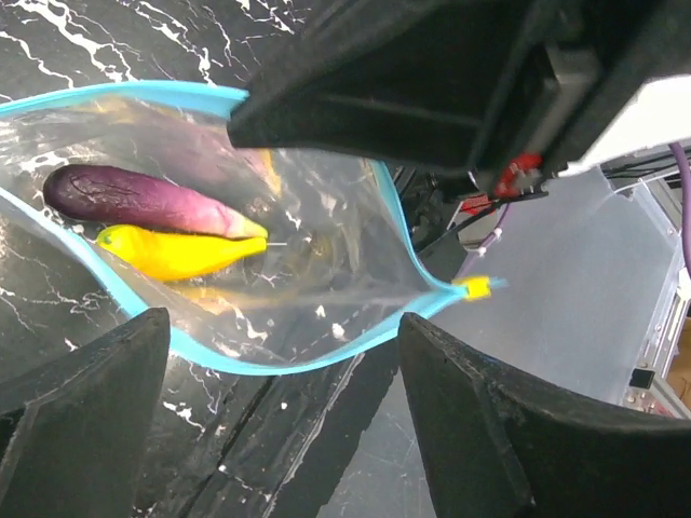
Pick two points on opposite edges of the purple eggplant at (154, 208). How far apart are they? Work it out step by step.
True size ≈ 3.6 cm
Endpoints: (152, 228), (159, 179)
Apparent size = √((159 - 152)² + (228 - 179)²) = 49 px
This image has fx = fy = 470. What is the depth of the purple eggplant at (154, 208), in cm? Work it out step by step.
Distance from the camera = focal length × true size / apparent size = 470 × 3.6 / 49 = 34.5 cm
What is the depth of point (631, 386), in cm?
70.0
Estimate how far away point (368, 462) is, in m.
0.48
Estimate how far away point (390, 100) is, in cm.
13.6
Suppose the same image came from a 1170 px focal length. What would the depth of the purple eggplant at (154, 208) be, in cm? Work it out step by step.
Distance from the camera = focal length × true size / apparent size = 1170 × 3.6 / 49 = 86.0 cm
